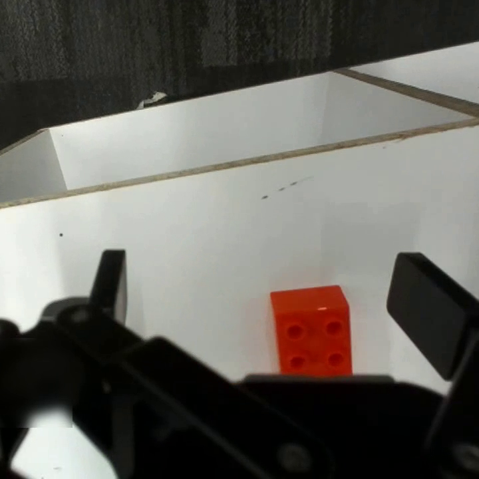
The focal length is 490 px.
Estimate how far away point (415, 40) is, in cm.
104.2
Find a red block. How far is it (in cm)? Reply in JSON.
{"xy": [313, 330], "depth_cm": 21.5}
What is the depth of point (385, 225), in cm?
21.4
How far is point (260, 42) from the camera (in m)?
1.07
